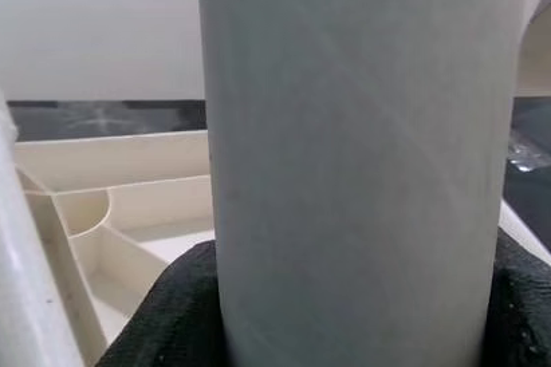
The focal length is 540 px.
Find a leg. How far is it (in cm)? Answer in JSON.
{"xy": [362, 181], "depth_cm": 5.7}
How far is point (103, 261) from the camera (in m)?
0.294
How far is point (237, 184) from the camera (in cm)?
6.3
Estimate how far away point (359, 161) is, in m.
0.056
